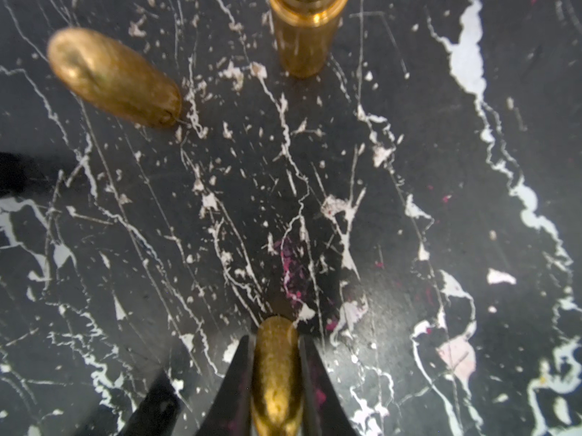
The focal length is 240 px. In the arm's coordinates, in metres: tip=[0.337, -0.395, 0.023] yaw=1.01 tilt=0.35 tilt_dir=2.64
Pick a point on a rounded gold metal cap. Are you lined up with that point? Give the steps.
Rounded gold metal cap: pixel (276, 377)
Going straight down, the gripper lands at: (281, 350)
Gap right in the image ≈ -0.001 m
Gap up in the image ≈ 0.006 m, after correcting for the viewing angle (in raw pixels, the point is below the landing spot)
Image right, in the arm's axes = (cos(yaw), sin(yaw)) = (cos(1.01), sin(1.01)) = (0.532, 0.847)
Image up, in the arm's axes = (-sin(yaw), cos(yaw)) = (-0.847, 0.532)
Move = gap right × image right + gap up × image up = -0.001 × (0.532, 0.847) + 0.006 × (-0.847, 0.532) = (-0.006, 0.002) m
Target = tip + move = (0.337, -0.395) + (-0.006, 0.002) = (0.331, -0.393) m
Distance to move = √((-0.006)² + 0.002²) = 0.006 m
Lined up (within 0.02 m)? 0.006 < 0.02, so yes
